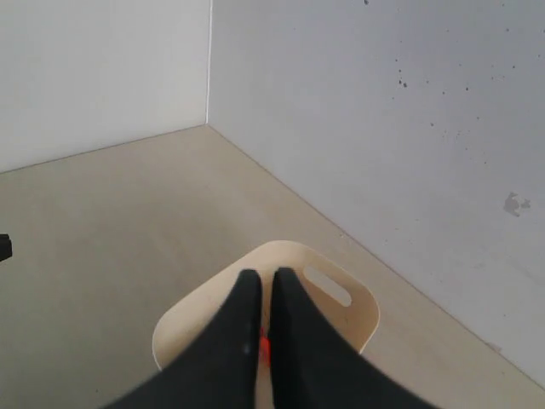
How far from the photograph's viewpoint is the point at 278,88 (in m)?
0.874

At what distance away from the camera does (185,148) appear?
103.8 centimetres

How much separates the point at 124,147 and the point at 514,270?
2.714 ft

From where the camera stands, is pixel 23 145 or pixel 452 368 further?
pixel 23 145

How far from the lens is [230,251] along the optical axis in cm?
75.7

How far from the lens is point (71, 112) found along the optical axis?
2.900 feet

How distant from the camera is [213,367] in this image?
2.76 inches

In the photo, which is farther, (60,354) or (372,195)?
(372,195)

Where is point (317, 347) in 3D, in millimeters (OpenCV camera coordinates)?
(8, 29, 78)

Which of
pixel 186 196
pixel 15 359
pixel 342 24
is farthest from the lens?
pixel 186 196

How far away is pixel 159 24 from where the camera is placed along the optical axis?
91.9cm

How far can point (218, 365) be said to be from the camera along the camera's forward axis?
0.233 feet

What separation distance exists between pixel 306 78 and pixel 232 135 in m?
0.319

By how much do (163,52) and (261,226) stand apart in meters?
0.462

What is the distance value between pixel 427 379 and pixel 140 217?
55.4 centimetres

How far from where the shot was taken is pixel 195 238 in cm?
77.5

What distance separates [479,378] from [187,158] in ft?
2.370

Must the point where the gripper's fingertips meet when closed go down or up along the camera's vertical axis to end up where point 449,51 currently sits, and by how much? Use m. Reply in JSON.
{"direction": "up", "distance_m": 0.215}

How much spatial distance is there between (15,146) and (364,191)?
0.690m

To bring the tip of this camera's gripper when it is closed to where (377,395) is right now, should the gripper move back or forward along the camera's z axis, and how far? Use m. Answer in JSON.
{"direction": "back", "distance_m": 0.058}

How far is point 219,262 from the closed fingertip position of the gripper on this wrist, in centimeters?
62.6

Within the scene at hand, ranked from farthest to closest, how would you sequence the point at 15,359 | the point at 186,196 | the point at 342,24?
1. the point at 186,196
2. the point at 342,24
3. the point at 15,359

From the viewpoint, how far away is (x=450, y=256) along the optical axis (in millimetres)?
662

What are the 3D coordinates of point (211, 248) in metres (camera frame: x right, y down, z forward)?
(-0.108, 0.110, 0.757)

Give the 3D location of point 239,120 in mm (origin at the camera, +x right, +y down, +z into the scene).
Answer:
(-77, -162, 1016)

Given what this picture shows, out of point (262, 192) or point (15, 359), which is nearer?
point (15, 359)

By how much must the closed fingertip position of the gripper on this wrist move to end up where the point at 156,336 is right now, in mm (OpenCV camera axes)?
(-121, 126, 326)
